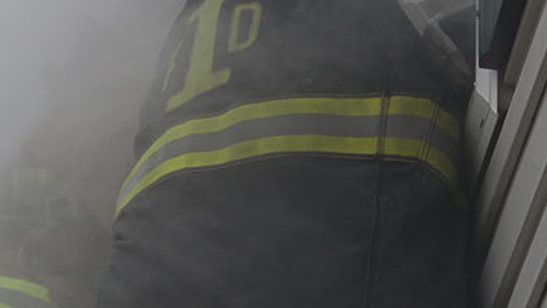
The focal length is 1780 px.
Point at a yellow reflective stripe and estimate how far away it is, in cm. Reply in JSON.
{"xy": [296, 147], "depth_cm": 223.9}
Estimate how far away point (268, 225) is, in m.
2.216
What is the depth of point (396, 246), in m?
2.193
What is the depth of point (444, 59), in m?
2.319
